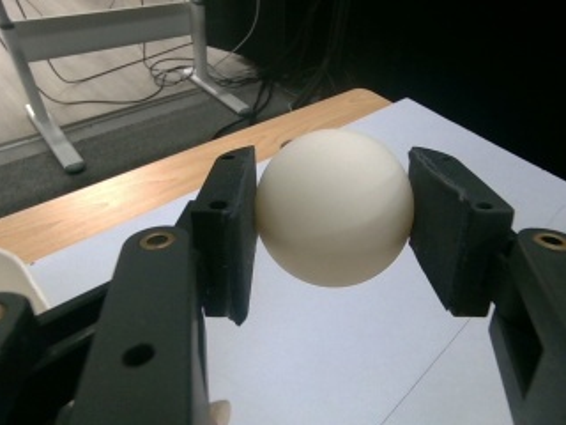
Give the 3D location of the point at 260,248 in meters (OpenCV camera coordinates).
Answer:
(-0.022, 0.037, 0.391)

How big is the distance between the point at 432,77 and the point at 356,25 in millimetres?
392

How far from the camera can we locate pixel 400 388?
0.971ft

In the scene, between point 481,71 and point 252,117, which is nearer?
point 481,71

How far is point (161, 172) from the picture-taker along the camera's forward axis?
50.3 centimetres

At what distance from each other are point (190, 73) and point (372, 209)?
2.26 m

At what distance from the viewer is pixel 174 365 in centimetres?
5.1

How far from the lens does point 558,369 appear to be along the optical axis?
5.5 cm

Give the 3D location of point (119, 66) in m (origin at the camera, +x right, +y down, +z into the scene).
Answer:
(-0.918, -0.823, 2.215)

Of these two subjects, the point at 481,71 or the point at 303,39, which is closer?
the point at 481,71

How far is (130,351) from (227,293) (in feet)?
0.11

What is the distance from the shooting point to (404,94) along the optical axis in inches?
60.96

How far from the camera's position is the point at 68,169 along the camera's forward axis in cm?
147.5

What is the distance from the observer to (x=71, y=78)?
205.8cm

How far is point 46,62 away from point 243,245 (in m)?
2.55

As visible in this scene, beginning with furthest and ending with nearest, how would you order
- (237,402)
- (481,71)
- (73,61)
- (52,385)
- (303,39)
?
(73,61), (303,39), (481,71), (237,402), (52,385)

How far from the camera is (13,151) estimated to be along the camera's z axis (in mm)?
1577

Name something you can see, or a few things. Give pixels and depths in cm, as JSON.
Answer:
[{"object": "white ball", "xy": [335, 208], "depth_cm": 9.8}]
